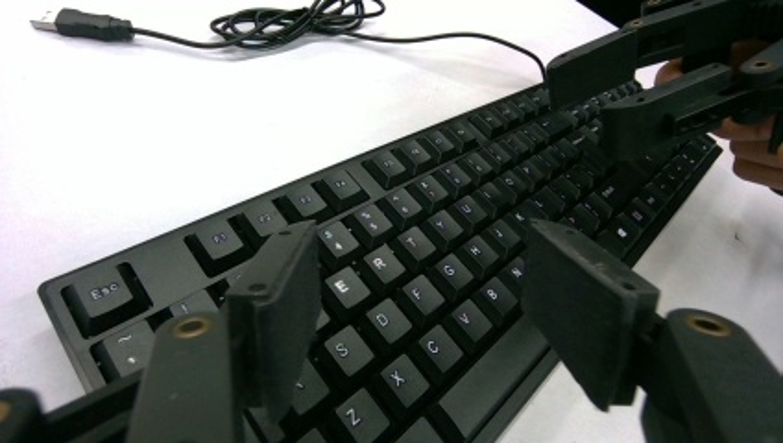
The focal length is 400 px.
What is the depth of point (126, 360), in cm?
11.5
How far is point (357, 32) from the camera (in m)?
0.309
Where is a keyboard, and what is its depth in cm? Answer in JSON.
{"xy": [431, 362], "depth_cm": 14.4}
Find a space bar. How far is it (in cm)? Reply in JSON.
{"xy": [471, 401], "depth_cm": 14.0}
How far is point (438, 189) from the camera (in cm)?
19.5
